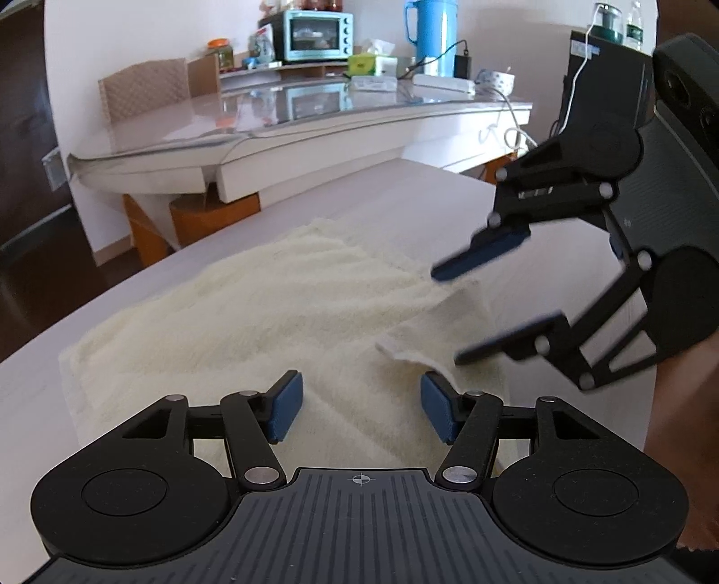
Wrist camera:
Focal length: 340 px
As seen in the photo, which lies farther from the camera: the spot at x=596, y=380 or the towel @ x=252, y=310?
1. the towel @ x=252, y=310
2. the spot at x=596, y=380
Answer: 1
